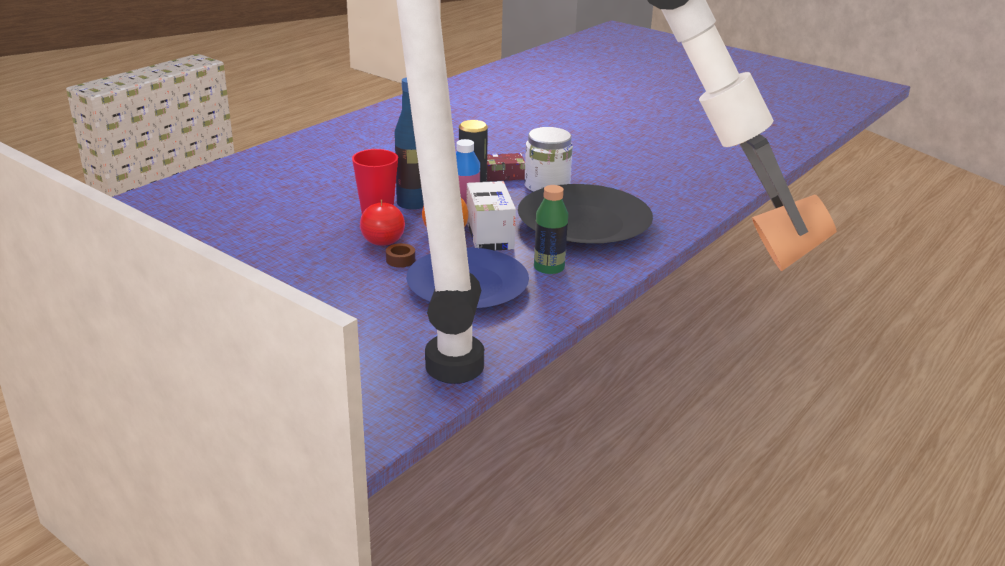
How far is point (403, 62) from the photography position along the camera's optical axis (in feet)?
13.616

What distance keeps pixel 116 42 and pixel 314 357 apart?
4.138 metres

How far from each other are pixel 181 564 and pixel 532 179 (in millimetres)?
891

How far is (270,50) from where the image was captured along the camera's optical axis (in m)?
4.576

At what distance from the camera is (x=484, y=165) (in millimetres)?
1765

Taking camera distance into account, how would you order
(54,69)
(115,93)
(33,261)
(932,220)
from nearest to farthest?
(33,261), (115,93), (932,220), (54,69)

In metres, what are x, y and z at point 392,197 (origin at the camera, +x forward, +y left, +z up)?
(1.687, 0.193, 0.149)

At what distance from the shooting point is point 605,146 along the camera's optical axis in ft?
6.633

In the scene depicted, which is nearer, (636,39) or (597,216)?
(597,216)

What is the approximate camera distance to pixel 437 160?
113.9 centimetres

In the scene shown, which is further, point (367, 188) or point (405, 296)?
point (367, 188)

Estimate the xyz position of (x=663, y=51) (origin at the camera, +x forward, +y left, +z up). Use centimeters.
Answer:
(263.2, -44.0, 63.3)

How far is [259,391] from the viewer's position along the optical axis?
1.134 m

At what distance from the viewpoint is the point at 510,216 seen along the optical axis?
62.31 inches

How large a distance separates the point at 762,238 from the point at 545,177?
0.654 meters

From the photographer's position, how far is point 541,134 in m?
1.783

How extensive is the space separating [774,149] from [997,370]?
36.26 inches

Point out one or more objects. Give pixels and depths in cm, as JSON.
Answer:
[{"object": "cup", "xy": [375, 176], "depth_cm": 164.1}, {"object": "box", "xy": [491, 215], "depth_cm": 157.6}]
